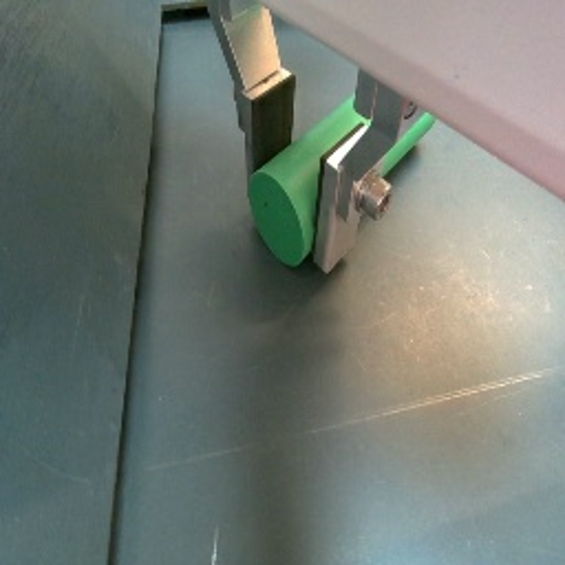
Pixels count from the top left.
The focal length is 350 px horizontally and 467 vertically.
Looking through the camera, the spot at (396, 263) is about 5.9in away.
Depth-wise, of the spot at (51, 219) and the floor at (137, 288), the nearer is the spot at (51, 219).
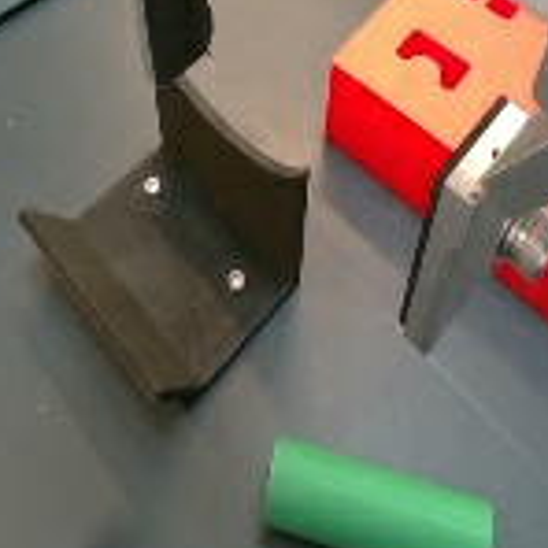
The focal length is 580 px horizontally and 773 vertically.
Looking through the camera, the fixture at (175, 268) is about 13.3in away.
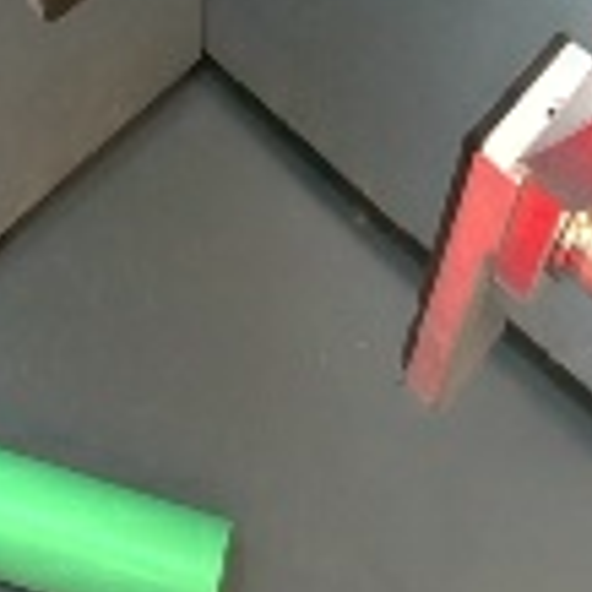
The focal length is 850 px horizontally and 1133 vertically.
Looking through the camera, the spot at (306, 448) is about 12.8in away.
